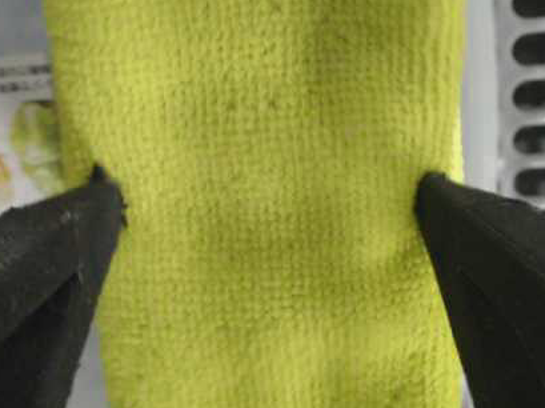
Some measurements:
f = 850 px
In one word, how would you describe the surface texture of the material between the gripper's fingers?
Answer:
Ribbed
Estimate the distance between the camera and the yellow cloth at (256, 114). (Unit: millimetres) A rough figure will do. Just the number.
Answer:
157
need distance the spot at pixel (112, 124) to the yellow cloth at (256, 114)
(Unit: millimetres) A rough figure will do. Just the number.
Answer:
27
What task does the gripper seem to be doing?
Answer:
It seems to be grasping or handling a piece of fabric.
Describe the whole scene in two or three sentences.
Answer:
A yellow-green textured cloth fills the middle of the view, with a dark gripper finger on each side of it. Along the right edge is a light grey surface with a column of dark rounded holes. On the left, part of a pale item with blurry printed markings and green and orange patches is visible.
